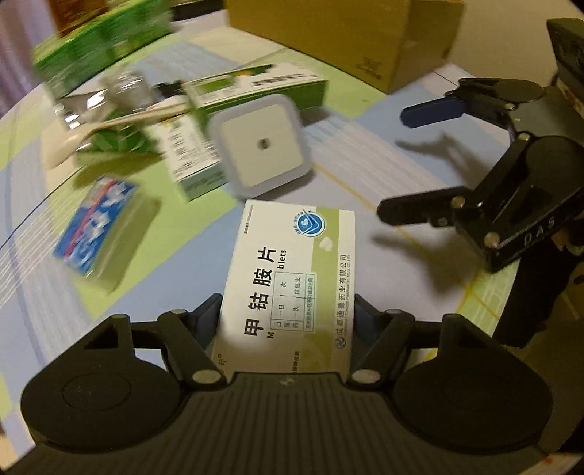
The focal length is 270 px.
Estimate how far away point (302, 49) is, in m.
0.309
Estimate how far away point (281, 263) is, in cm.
13.6
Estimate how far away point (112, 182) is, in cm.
16.8
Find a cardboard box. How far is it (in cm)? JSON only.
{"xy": [386, 43], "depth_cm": 22.3}
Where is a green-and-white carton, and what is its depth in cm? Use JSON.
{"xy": [288, 297], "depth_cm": 12.7}
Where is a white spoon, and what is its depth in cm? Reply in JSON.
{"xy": [76, 136], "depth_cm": 17.3}
